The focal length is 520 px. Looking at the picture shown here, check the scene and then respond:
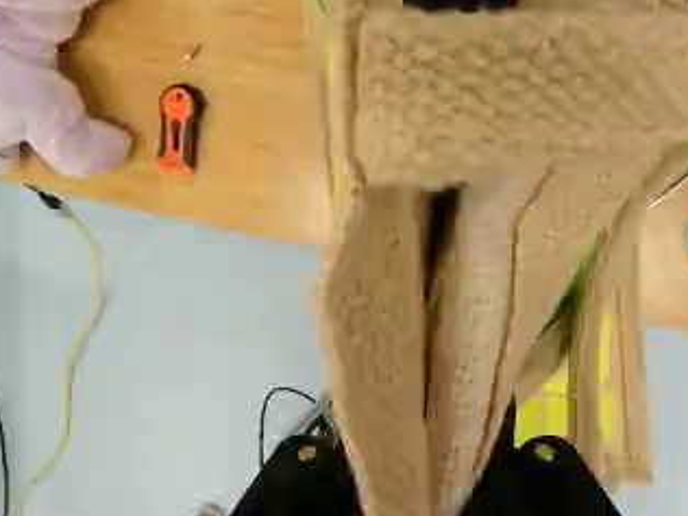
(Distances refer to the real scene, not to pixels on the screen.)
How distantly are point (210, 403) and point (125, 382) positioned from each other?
11.13 inches

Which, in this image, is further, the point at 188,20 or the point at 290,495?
the point at 188,20

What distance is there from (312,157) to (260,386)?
1071 mm

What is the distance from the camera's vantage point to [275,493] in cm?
12.0

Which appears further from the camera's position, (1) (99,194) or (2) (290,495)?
(1) (99,194)

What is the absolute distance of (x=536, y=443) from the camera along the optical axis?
0.411ft

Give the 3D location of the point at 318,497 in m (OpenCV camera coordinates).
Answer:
(-0.005, 0.055, 0.127)

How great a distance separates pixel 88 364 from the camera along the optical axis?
5.625 feet

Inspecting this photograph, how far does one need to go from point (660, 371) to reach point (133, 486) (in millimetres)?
1558

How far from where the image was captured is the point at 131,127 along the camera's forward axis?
0.65 metres

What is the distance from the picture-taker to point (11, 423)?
1866 mm

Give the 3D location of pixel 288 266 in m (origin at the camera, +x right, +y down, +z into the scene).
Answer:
(-0.142, 0.019, 1.433)

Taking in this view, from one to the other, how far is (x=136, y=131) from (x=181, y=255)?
927 millimetres

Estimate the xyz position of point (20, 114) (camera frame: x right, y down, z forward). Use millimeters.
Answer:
(-331, -151, 584)

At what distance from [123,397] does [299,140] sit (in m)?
1.37

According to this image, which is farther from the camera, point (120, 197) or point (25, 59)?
point (120, 197)

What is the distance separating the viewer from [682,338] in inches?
43.71

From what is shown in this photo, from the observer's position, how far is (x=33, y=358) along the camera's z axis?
5.853ft

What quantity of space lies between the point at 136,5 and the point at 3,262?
1.43m

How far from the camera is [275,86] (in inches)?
22.70

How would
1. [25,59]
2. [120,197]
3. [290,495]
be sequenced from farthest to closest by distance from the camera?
[120,197] → [25,59] → [290,495]

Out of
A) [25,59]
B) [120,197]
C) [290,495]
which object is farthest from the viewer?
[120,197]

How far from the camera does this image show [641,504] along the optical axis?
120.9cm
